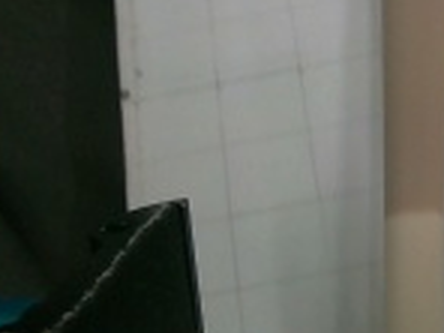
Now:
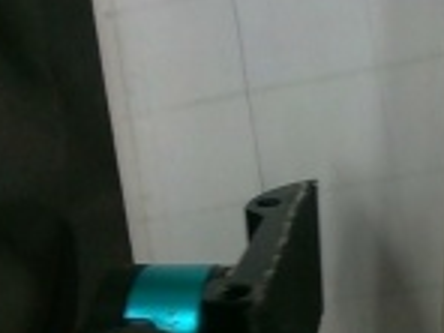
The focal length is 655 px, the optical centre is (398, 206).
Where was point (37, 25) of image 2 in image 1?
[66, 239]
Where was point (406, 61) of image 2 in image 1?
[352, 265]
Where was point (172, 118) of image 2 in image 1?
hidden
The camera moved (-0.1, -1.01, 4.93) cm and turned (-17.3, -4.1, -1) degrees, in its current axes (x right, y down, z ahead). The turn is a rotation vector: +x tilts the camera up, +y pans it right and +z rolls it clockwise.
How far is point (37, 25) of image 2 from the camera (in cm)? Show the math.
In image 1: (66, 239)
Lens distortion: small
Corrected for the turn = (66, 239) rotated by (17.3, 4.1, 1) degrees = (115, 34)
Parallax in x = 115 − 37 = 78 px
Pixels from centre = 115 − 398 = -283 px
Depth = (focal length × move right − pixels from centre × move ahead) ÷ parallax = (655 × (-0.1) − (-283) × 4.93) ÷ 78 = (-65.5 − (-1395.19)) ÷ 78 = 1329.69 ÷ 78 = 17.0 cm
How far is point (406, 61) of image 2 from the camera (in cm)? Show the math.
In image 1: (352, 265)
Lens distortion: small
Corrected for the turn = (352, 265) rotated by (17.3, 4.1, 1) degrees = (400, 65)
Parallax in x = 400 − 406 = -6 px, too small to triangulate
Depth ≈ 11.6 cm
